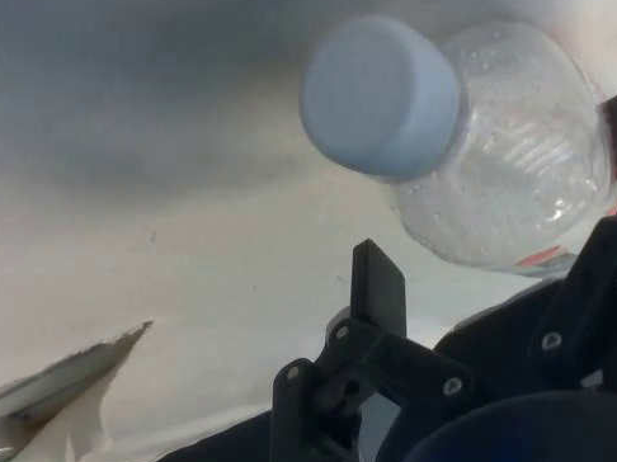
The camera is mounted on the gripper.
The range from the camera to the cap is 156 mm.
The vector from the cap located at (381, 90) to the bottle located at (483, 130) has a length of 33 mm.
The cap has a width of 34 mm.
